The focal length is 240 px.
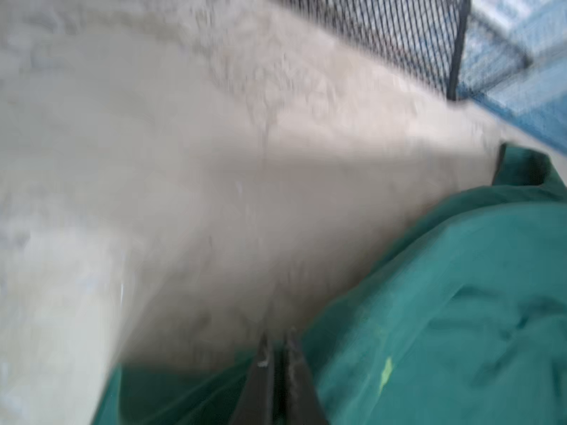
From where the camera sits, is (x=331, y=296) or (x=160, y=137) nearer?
(x=160, y=137)

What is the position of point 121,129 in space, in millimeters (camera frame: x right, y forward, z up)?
(-115, 165, 55)

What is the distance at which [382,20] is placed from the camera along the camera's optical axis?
25.4cm

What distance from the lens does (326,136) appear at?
219 mm

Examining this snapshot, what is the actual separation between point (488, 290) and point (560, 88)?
249mm

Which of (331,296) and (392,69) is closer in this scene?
(331,296)

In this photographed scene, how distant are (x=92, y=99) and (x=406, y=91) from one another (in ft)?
0.946

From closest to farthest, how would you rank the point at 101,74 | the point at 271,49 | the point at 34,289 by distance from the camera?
the point at 34,289
the point at 101,74
the point at 271,49

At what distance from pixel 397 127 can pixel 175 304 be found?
10.01 inches

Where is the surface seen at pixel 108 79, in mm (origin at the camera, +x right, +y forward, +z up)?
(-125, 165, 89)

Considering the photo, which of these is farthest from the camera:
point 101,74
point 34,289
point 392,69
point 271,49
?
point 392,69

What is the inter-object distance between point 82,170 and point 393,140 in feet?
0.875

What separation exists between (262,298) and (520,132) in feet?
1.277

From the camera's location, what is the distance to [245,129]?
19.4cm

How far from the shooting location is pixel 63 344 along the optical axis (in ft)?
0.470

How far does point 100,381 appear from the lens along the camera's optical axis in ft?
0.484

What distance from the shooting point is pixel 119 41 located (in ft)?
0.556

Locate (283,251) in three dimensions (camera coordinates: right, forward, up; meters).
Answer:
(0.000, 0.194, -0.029)

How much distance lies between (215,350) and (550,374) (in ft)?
1.182

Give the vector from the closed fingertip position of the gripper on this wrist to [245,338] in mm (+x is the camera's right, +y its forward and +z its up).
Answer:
(-25, 83, -39)

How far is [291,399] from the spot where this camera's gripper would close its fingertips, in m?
0.033

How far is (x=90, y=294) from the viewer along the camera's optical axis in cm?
15.0

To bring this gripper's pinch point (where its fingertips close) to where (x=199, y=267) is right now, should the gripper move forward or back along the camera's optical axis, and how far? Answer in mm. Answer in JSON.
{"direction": "forward", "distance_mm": 77}

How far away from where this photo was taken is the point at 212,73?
19.0 cm

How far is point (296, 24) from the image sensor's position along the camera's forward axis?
0.725ft

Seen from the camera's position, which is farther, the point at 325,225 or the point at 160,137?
the point at 325,225

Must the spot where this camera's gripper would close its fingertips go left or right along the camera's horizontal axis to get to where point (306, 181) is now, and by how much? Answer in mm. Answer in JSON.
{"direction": "right", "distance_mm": 23}
